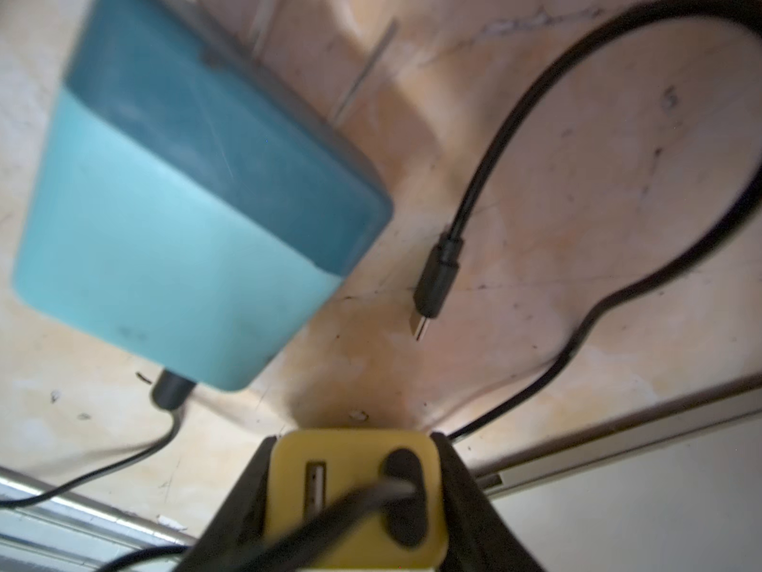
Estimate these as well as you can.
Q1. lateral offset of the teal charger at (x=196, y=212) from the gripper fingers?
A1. Around 0.8 in left.

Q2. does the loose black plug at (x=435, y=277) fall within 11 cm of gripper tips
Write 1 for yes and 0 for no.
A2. 1

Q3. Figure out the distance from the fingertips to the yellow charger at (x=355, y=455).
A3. It's 0.8 in.

